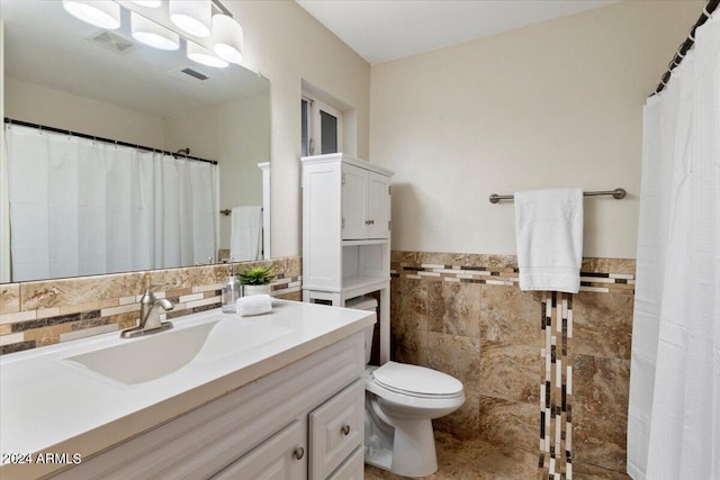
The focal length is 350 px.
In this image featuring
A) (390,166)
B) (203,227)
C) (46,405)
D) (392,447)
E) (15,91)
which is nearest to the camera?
(46,405)

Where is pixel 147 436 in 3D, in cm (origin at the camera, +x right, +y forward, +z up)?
(-36, 59, -33)

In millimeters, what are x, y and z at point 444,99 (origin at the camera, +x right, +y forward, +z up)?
(527, 2193, 873)

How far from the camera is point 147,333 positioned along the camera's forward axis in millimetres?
1016

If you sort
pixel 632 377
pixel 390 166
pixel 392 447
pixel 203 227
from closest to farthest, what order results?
1. pixel 203 227
2. pixel 632 377
3. pixel 392 447
4. pixel 390 166

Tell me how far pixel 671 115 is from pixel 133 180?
1.93 meters

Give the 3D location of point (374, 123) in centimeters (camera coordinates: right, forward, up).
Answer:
(10, 243, 80)

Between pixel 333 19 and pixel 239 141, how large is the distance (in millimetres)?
952

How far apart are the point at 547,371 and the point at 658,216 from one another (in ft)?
3.07

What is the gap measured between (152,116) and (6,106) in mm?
373

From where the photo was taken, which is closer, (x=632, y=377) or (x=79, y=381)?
(x=79, y=381)

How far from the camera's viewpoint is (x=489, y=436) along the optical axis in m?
2.01

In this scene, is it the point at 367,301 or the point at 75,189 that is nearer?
the point at 75,189

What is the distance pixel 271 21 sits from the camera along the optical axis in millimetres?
1619

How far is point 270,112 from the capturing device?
5.32ft

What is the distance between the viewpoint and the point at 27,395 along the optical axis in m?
0.64

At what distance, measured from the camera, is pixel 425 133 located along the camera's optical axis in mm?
2246

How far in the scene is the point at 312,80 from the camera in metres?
1.89

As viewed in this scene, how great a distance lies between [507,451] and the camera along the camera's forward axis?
1942mm

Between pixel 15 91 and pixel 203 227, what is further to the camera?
pixel 203 227

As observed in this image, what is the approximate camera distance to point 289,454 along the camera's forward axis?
2.95ft

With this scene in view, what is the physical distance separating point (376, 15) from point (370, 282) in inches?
56.1

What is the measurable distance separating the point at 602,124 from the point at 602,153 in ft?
0.49
